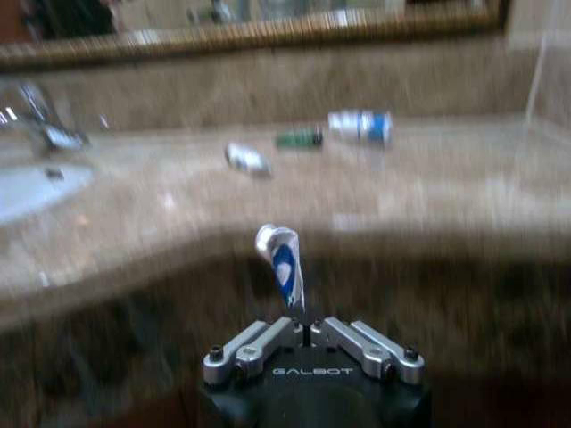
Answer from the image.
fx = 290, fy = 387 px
Any idea how far the point at (401, 86) is from the point at (446, 65) (centimeters)? Just the number.
9.2

Any idea how far the point at (515, 106) is from the point at (186, 290) (centimeters)? Just the number.
69.7

Any idea how far the point at (44, 296) is from the point at (169, 123) (centimeters)? Just the number.
49.1

Depth-wise, the point at (186, 290) or the point at (515, 106): which comes first?
point at (186, 290)

